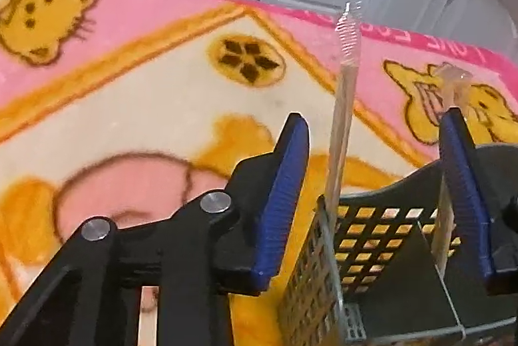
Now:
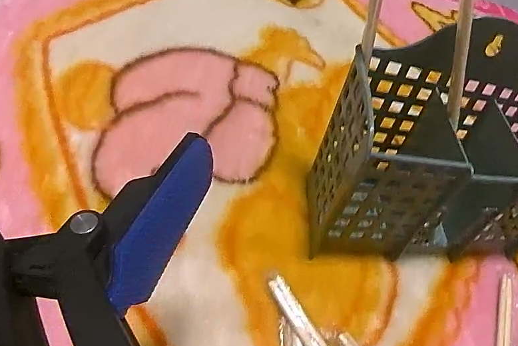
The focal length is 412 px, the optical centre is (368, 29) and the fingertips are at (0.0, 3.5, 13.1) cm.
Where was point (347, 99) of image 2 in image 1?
[313, 257]
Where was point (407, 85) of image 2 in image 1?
[383, 224]
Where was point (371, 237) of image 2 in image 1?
out of view
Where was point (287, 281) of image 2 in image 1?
out of view
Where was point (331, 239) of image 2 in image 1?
out of view
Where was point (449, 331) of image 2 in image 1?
out of view
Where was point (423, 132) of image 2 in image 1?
[402, 265]
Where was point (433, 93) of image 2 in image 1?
[414, 227]
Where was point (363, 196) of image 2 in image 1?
out of view
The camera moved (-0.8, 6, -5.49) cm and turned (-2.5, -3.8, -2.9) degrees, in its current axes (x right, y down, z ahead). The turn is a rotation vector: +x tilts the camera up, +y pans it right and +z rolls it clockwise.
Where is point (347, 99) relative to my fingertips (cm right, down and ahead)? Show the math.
Same point in image 1: (313, 257)
Lens distortion: too large to triangulate
Depth by eye ≈ 23.8 cm
Right of the camera = (x − centre x) × depth ÷ focal length = (347 − 368) × 23.8 ÷ 412 = -1.2 cm
Down from the camera = (y − centre y) × depth ÷ focal length = (99 − 29) × 23.8 ÷ 412 = 4.0 cm
From the fingertips = (right, down, depth) − fingertips = (-1.2, 4.0, 23.8) − (0.0, 3.5, 13.1) = (-1.2, 0.5, 10.7) cm
Would the fingertips close on that exact spot? no
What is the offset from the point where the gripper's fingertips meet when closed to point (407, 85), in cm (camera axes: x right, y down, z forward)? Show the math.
Same point in image 1: (383, 224)
Lens distortion: too large to triangulate
Depth by eye ≈ 26.7 cm
Right of the camera = (x − centre x) × depth ÷ focal length = (407 − 368) × 26.7 ÷ 412 = 2.5 cm
Down from the camera = (y − centre y) × depth ÷ focal length = (85 − 29) × 26.7 ÷ 412 = 3.6 cm
From the fingertips = (right, down, depth) − fingertips = (2.5, 3.6, 26.7) − (0.0, 3.5, 13.1) = (2.5, 0.1, 13.6) cm
Would the fingertips close on that exact spot? no
